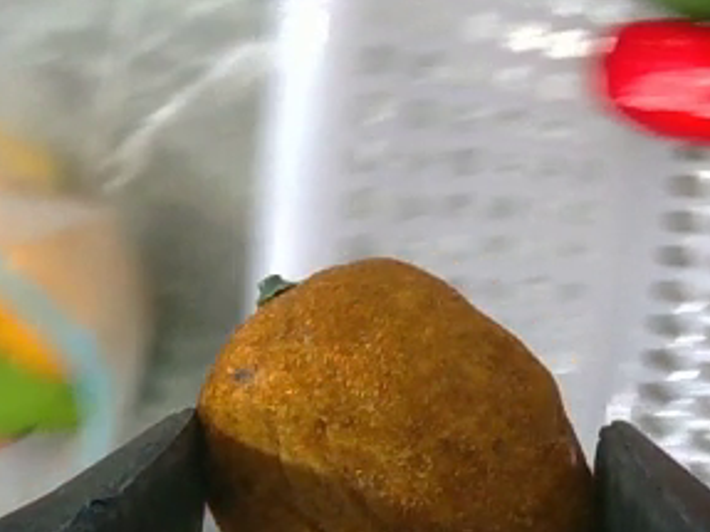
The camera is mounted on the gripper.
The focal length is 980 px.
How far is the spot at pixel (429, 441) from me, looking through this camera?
12.3 cm
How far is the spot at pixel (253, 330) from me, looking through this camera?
13.8 cm
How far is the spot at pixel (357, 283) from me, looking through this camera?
14.0 cm
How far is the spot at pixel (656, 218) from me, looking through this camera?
26.0 cm
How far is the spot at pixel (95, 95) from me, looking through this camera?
44.1 cm
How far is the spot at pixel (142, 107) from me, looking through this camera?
41.9 cm
